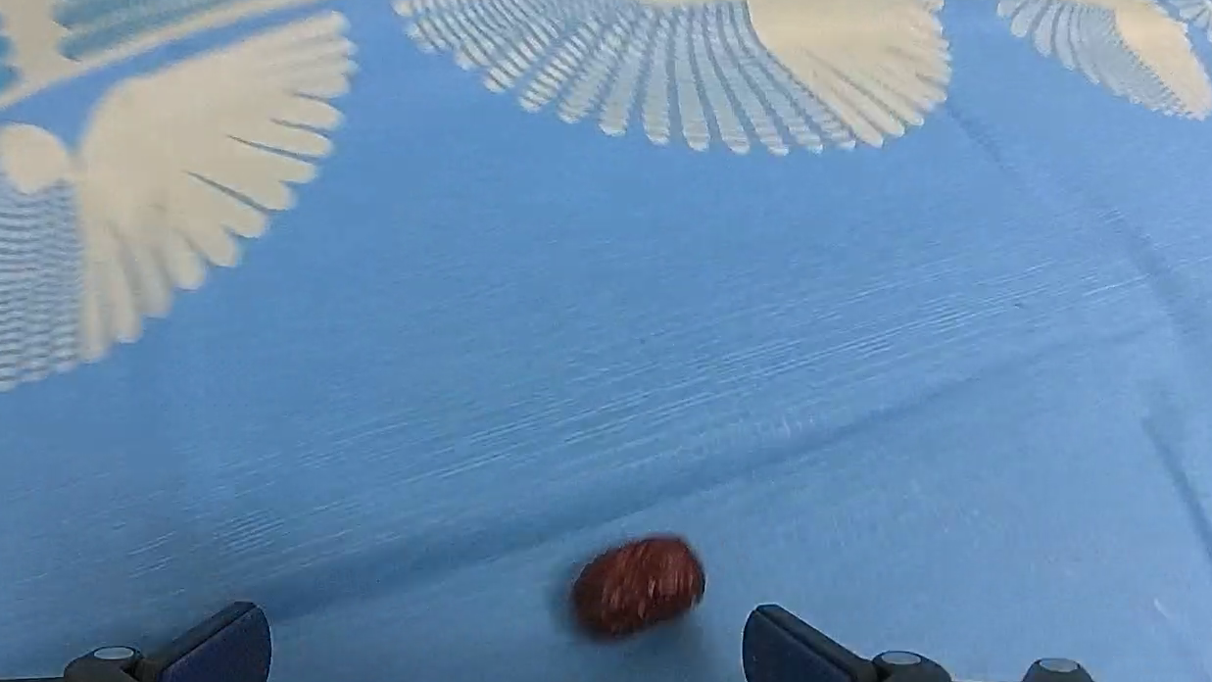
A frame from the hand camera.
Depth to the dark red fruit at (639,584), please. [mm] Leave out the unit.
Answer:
164
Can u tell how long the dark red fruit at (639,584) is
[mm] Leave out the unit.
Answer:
34
